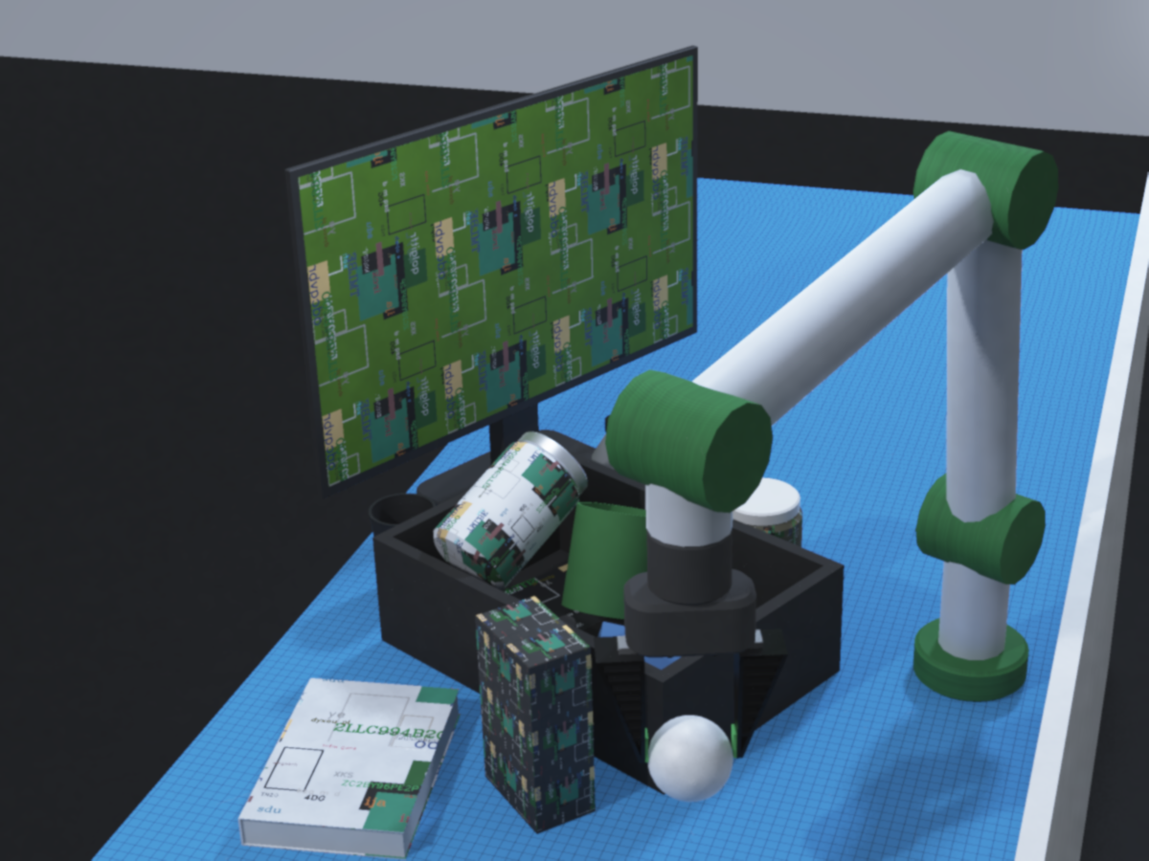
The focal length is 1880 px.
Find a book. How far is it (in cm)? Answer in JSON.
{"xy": [352, 769], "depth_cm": 166.3}
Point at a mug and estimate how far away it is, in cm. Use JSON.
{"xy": [604, 557], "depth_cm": 180.8}
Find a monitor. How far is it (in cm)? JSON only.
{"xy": [493, 267], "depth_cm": 203.5}
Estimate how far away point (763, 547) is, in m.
1.825
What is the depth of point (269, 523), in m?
3.844
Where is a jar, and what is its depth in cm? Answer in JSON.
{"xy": [511, 510], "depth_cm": 180.2}
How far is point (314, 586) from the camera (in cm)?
361.6
